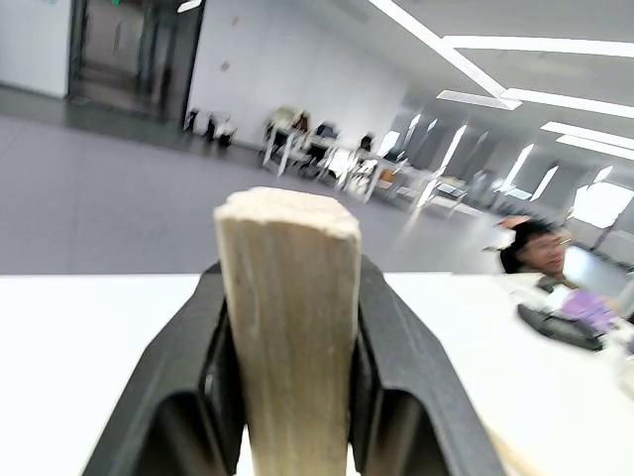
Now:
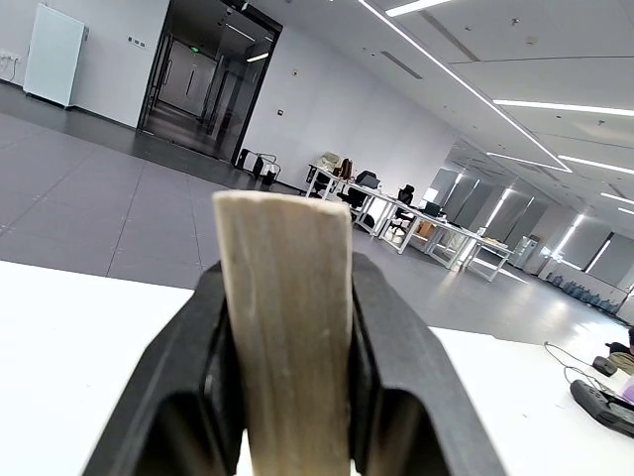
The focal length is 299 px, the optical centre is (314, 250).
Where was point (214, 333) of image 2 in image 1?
on the gripper
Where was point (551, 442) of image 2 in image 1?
[499, 355]
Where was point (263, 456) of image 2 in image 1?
on the gripper
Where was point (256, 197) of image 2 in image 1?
moved
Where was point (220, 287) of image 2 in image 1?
on the gripper
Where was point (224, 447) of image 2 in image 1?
on the gripper
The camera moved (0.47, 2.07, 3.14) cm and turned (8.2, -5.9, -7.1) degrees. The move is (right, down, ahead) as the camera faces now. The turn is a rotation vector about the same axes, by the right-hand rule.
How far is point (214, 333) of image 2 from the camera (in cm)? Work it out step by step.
Match in image 1: it moves with the camera, so can't triangulate
Depth by eye: about 6.1 cm
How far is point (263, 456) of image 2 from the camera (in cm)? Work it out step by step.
Match in image 1: it moves with the camera, so can't triangulate
Depth by eye: about 7.1 cm
